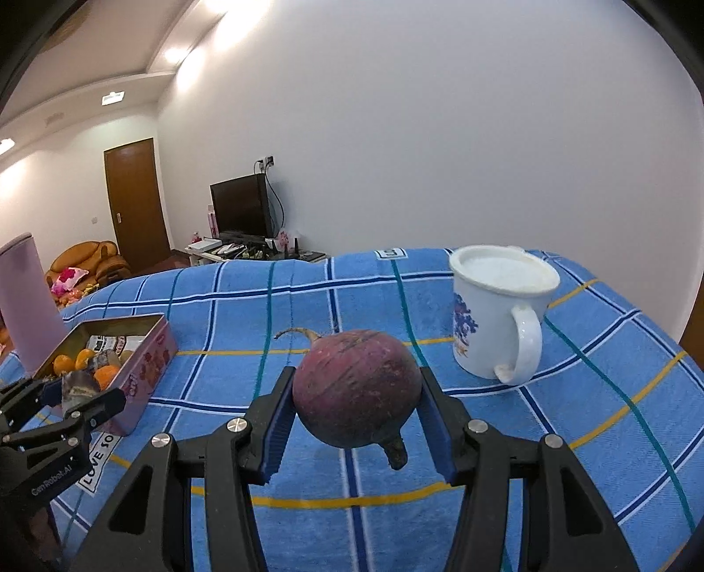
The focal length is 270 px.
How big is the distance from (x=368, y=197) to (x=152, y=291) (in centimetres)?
116.3

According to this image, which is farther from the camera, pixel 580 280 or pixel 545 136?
pixel 545 136

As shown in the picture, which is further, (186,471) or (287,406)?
(287,406)

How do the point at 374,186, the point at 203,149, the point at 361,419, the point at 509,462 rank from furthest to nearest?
the point at 203,149 > the point at 374,186 > the point at 361,419 > the point at 509,462

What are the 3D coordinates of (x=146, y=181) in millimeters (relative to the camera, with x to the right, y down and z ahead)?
(-3292, -1915, 2975)

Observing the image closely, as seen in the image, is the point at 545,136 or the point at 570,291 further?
the point at 545,136

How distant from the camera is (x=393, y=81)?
92.7cm

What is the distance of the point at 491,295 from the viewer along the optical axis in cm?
18.5

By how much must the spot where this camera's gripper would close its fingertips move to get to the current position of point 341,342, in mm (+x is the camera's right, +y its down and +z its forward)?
(-7, -21, -26)

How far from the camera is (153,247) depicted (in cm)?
339.4

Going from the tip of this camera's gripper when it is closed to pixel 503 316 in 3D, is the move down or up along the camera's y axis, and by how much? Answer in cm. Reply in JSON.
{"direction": "up", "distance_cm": 2.6}

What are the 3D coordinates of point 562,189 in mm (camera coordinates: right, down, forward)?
(789, -432, 739)

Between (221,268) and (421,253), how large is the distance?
10.74 inches

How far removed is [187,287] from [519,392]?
0.422m

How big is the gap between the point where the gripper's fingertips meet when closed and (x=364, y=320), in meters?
0.176

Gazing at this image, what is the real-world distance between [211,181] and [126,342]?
8.161ft

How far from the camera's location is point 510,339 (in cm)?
19.3

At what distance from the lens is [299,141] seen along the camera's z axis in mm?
1394

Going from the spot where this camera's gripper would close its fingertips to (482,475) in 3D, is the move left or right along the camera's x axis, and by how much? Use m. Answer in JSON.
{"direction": "right", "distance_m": 0.031}

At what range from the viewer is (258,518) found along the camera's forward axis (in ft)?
0.398

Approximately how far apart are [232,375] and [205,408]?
49mm

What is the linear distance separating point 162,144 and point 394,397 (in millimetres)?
4606

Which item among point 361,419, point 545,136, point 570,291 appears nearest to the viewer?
point 361,419

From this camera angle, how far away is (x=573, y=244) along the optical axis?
0.797 m

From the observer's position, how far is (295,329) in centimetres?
29.2

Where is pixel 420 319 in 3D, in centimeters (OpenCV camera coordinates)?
(7.4, 1.8, 30.2)

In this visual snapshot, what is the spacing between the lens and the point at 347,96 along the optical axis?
109.0 centimetres
